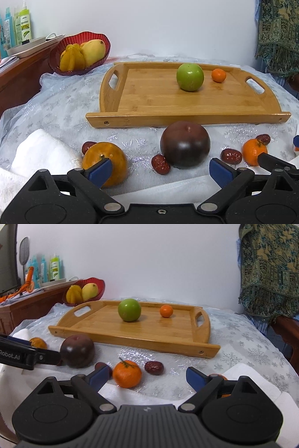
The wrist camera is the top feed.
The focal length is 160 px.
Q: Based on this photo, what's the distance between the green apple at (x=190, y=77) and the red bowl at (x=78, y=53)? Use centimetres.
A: approx 31.7 cm
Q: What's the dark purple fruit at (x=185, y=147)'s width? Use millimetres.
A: Close to 63 mm.
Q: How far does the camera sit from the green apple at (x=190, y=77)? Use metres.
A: That's 0.311 m.
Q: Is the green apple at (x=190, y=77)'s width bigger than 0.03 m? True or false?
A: true
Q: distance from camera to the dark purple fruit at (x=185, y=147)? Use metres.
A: Somewhere near 0.186 m.
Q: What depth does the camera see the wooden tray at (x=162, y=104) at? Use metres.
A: Looks like 0.294 m.
